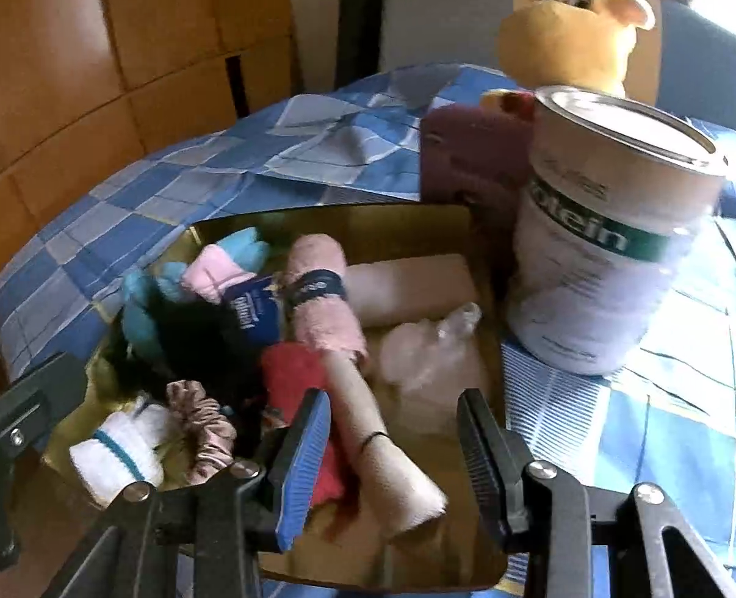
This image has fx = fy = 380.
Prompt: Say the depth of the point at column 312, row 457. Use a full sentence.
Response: From the lens, the point at column 312, row 457 is about 3.8 in away.

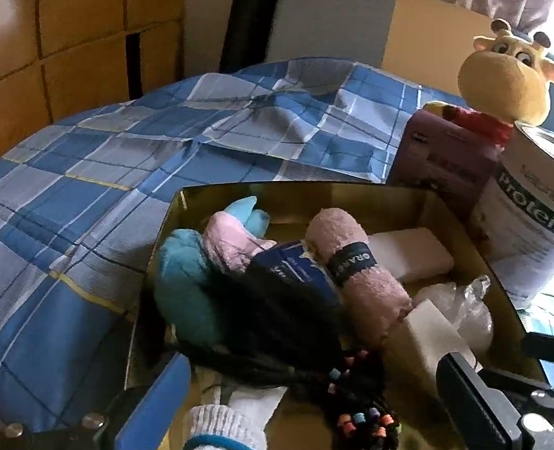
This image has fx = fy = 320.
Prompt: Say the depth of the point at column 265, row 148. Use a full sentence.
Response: From the lens, the point at column 265, row 148 is about 18.6 in away.

